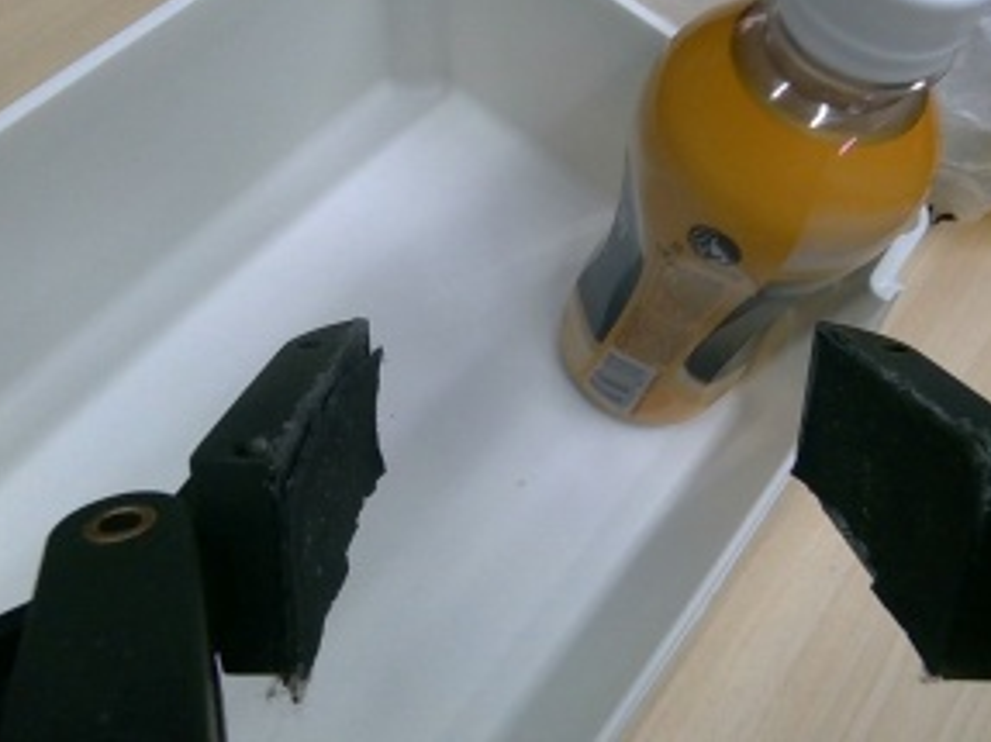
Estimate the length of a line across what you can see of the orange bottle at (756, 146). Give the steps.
True size ≈ 5.4 cm
Edges: (644, 103), (917, 208)
Size in pixels = √((917 − 644)² + (208 − 103)²) = 292 px
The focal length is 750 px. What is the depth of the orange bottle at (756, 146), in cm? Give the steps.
Distance from the camera = focal length × true size / size in pixels = 750 × 5.4 / 292 = 13.9 cm
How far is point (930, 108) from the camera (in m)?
0.135
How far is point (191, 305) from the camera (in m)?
0.250
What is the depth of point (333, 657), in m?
0.215
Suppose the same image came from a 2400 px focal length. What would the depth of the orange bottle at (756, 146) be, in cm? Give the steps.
Distance from the camera = focal length × true size / size in pixels = 2400 × 5.4 / 292 = 44.4 cm
